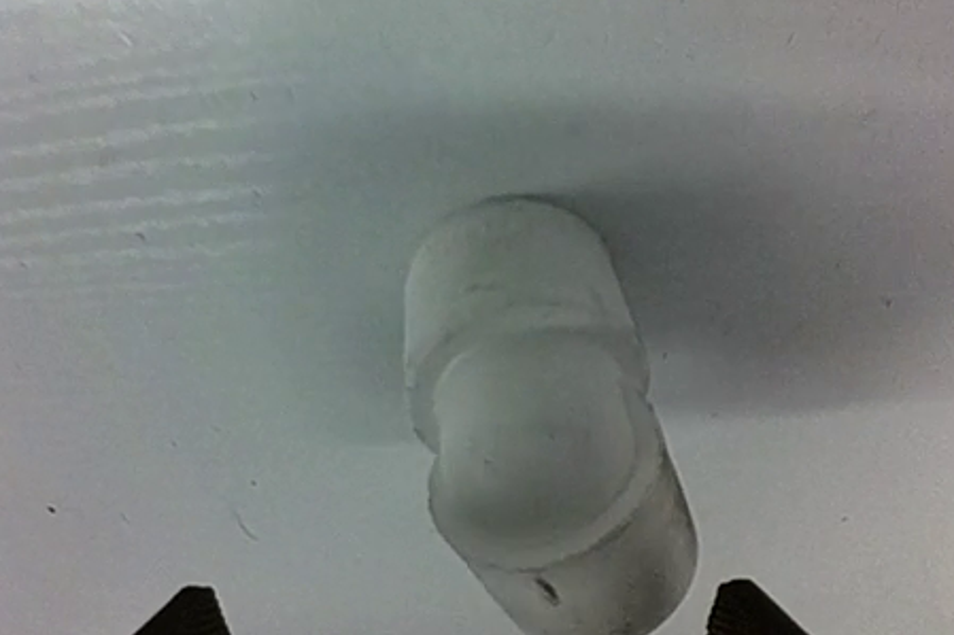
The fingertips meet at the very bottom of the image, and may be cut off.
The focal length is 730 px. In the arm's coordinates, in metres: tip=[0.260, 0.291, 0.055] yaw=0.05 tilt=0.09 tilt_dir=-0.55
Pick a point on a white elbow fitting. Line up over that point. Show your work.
White elbow fitting: pixel (538, 434)
Going straight down, the gripper lands at: (458, 378)
Offset right in the picture ≈ 0.007 m
Offset up in the picture ≈ 0.028 m, ignoring height (the point only appears below the landing spot because of the viewpoint)
Picture right, in the arm's axes = (cos(yaw), sin(yaw)) = (cos(0.05), sin(0.05)) = (0.999, 0.050)
Picture up, in the arm's axes = (-sin(yaw), cos(yaw)) = (-0.050, 0.999)
Move = offset right × picture right + offset up × picture up = 0.007 × (0.999, 0.050) + 0.028 × (-0.050, 0.999) = (0.006, 0.028) m
Goal = tip + move = (0.260, 0.291) + (0.006, 0.028) = (0.266, 0.319) m
Length of the move = √(0.006² + 0.028²) = 0.029 m
Lined up before moving (within 0.02 m)? 0.029 ≥ 0.02, so no
